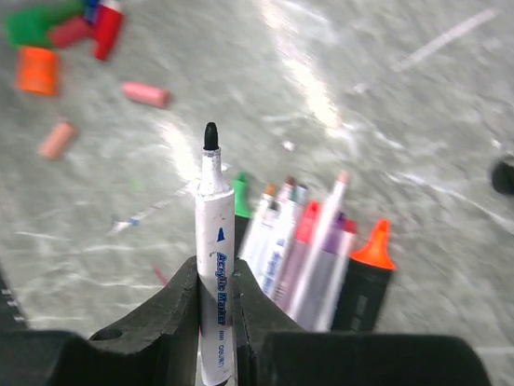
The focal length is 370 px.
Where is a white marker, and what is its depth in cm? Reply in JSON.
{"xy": [213, 270], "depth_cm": 12.4}
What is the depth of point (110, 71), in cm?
26.4
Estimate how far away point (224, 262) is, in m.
0.124
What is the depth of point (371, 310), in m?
0.224
